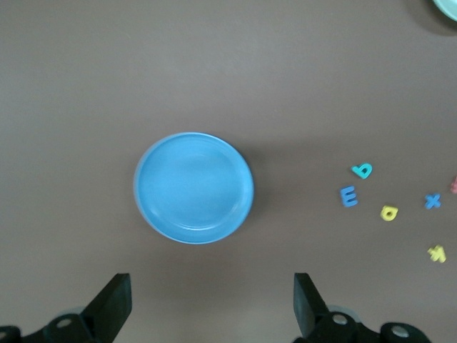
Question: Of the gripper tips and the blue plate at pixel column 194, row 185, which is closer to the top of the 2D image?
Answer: The blue plate at pixel column 194, row 185 is closer to the top edge than the gripper tips.

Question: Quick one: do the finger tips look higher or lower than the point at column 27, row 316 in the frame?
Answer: The finger tips are higher in the frame.

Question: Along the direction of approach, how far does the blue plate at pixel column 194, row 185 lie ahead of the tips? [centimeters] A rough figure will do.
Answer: The blue plate at pixel column 194, row 185 is 32 centimeters ahead.

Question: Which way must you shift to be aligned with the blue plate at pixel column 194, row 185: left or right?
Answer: Should be left.

